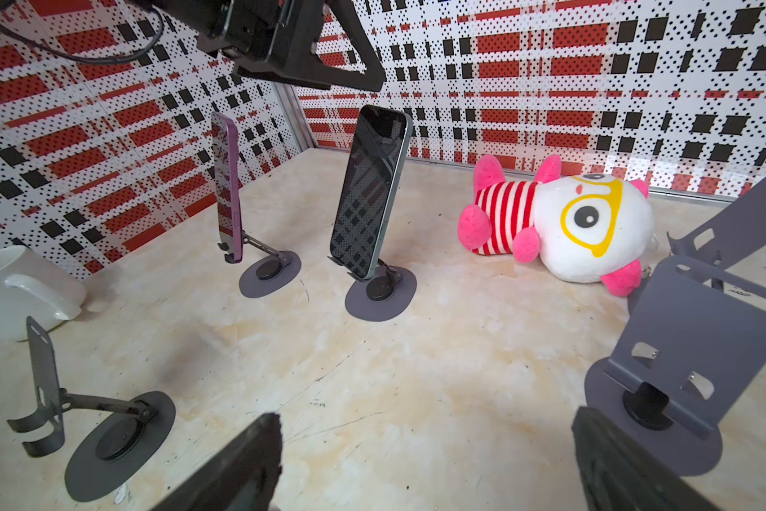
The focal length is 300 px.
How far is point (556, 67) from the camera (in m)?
0.439
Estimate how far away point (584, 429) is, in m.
0.089
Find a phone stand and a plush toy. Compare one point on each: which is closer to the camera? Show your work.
Phone stand: pixel (687, 319), depth ≈ 17.0 cm
Plush toy: pixel (579, 221), depth ≈ 27.9 cm
Compare the depths: 17.0 < 27.9
Closer: phone stand
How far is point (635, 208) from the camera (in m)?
0.273
